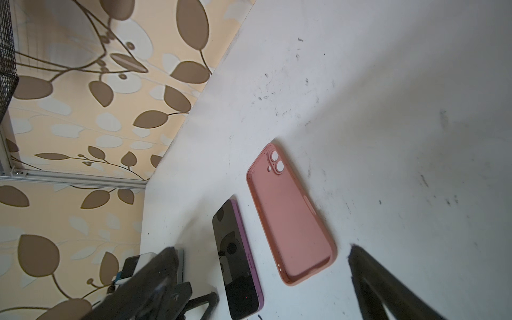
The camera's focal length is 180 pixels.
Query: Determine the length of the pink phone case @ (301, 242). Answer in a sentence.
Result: Lengthwise, the pink phone case @ (301, 242) comes in at around 153mm.
